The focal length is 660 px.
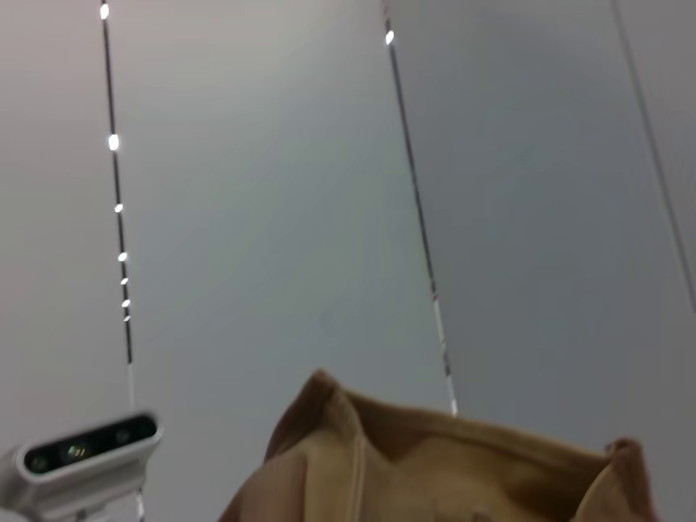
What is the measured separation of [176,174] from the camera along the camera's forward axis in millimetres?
857

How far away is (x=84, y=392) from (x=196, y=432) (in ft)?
0.45

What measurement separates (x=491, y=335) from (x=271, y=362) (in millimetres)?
288

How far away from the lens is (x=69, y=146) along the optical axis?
2.683 feet

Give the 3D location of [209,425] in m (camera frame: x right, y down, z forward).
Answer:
(-0.179, 0.200, 0.812)

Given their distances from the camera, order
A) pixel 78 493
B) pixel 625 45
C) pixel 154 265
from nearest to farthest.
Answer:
pixel 78 493, pixel 625 45, pixel 154 265

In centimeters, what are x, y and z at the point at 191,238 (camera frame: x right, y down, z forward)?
(-21.0, -3.1, 84.7)

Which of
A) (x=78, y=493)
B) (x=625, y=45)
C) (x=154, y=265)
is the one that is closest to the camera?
(x=78, y=493)

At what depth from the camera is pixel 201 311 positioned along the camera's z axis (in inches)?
32.84

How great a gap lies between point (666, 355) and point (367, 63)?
23.60 inches

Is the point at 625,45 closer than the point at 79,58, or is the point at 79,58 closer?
the point at 625,45

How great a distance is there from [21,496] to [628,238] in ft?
1.93

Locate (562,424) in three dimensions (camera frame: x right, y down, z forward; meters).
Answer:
(0.237, 0.186, 0.759)

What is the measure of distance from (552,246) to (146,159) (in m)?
0.52

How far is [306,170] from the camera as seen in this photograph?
3.030ft

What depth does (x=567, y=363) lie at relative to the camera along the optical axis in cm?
75.1

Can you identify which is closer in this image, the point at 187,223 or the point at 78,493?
the point at 78,493

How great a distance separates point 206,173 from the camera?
87.1 centimetres

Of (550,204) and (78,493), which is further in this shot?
(550,204)

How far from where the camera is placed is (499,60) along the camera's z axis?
32.05 inches

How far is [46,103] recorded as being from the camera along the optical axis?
2.685ft

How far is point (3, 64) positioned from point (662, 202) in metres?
0.76

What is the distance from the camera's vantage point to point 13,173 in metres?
0.79
